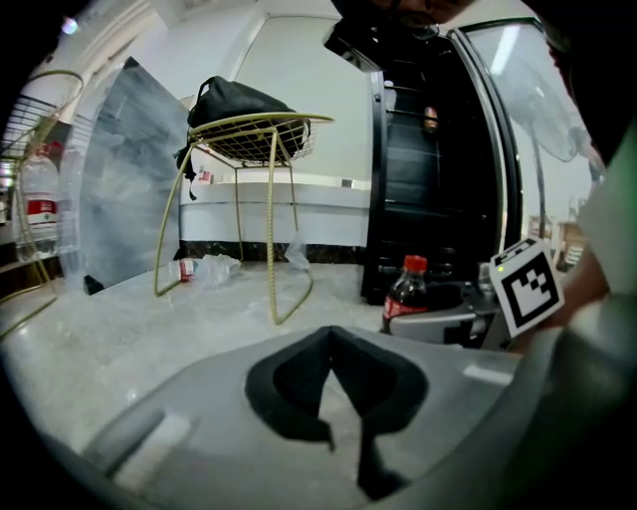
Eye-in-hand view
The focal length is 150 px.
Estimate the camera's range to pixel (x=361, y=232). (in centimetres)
The camera is 72.8 centimetres from pixel (x=361, y=232).
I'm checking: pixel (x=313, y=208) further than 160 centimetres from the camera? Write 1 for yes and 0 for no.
0
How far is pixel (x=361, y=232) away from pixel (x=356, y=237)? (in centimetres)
About 3.6 centimetres apart.
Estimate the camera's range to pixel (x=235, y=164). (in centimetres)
That's 52.6 centimetres.
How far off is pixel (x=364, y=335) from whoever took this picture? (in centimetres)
Looks like 8.6 centimetres.
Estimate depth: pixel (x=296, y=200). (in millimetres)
About 674 millimetres from the camera.
